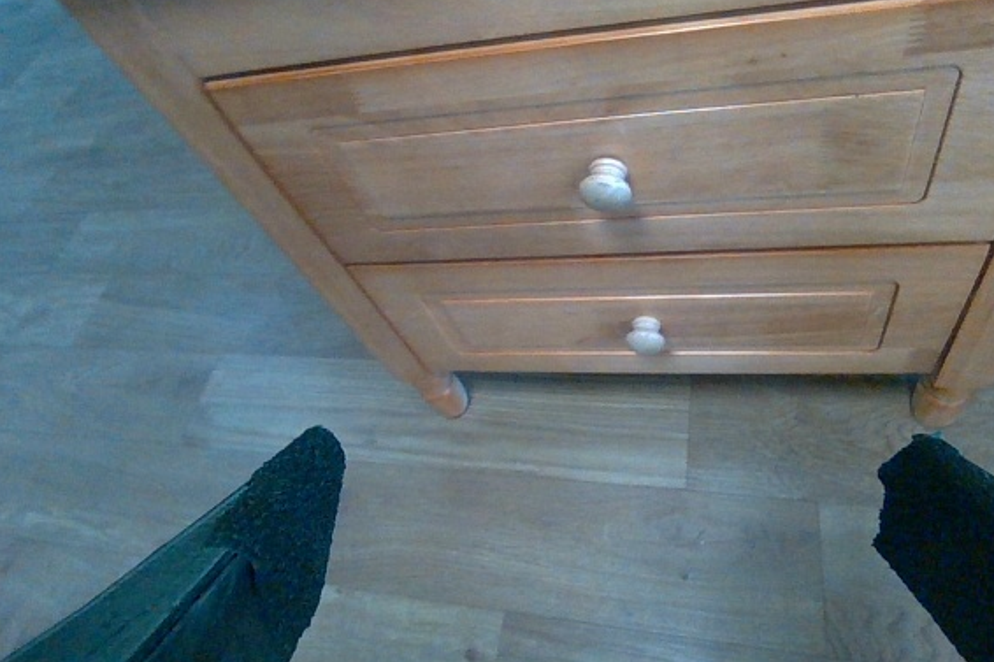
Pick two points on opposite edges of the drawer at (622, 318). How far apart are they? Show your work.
Real span ≈ 36.9 cm
Opposite edges: (397, 327), (961, 307)
Span in pixels = √((961 - 397)² + (327 - 307)²) = 564 px
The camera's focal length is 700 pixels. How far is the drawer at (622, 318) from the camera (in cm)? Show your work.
Depth = focal length · real span / span in pixels = 700 · 36.9 / 564 = 45.8 cm
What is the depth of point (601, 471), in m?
0.61
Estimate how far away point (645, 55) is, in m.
0.28
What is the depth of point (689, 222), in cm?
36.8
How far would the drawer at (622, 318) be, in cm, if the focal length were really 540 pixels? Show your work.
Depth = focal length · real span / span in pixels = 540 · 36.9 / 564 = 35.3 cm
